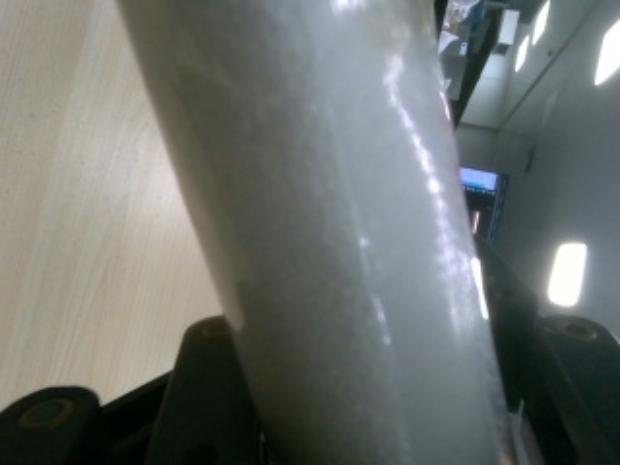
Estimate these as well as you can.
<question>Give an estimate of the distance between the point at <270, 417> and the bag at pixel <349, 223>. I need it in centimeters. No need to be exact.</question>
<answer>3 cm</answer>
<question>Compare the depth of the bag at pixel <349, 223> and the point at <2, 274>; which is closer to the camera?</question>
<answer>the bag at pixel <349, 223></answer>
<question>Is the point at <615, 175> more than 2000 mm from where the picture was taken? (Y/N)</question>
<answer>Y</answer>
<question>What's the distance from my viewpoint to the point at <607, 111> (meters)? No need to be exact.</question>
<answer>2.81 m</answer>
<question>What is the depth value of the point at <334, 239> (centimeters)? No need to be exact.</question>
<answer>5 cm</answer>
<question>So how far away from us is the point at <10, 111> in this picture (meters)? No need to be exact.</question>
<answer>0.20 m</answer>
